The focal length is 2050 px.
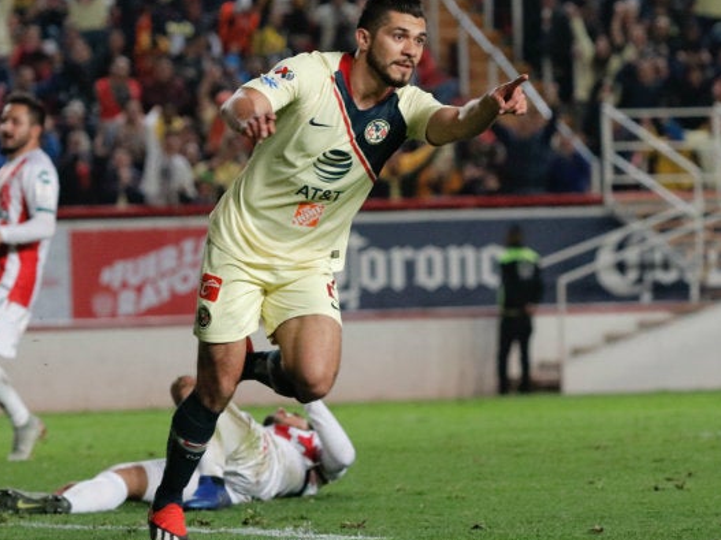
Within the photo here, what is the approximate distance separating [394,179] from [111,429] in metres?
6.28

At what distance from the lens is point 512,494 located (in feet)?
36.9

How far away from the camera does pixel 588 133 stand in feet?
82.1

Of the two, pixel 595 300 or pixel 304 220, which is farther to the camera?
pixel 595 300

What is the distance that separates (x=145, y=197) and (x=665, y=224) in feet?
21.8

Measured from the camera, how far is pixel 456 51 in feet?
89.0

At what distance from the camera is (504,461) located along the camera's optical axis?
13.6 metres

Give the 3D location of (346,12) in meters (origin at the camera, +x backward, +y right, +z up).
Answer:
(-24.65, -0.16, 3.09)

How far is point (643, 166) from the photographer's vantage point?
82.9 ft

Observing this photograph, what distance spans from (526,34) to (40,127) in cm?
1393

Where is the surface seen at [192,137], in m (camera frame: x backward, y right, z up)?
(-22.81, -1.87, 1.47)

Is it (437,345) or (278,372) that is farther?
(437,345)

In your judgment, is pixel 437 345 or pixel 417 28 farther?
pixel 437 345

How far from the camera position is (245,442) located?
10.4m

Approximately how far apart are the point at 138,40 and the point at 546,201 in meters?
5.12

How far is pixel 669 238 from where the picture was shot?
24.2 metres

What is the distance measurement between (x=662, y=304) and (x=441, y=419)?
5.95 meters

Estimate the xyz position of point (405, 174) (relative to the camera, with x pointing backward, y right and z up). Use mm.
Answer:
(-23580, 519, 1100)

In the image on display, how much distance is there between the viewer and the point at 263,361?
9235 millimetres

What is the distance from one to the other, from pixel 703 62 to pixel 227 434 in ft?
54.3

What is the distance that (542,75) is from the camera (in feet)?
86.0
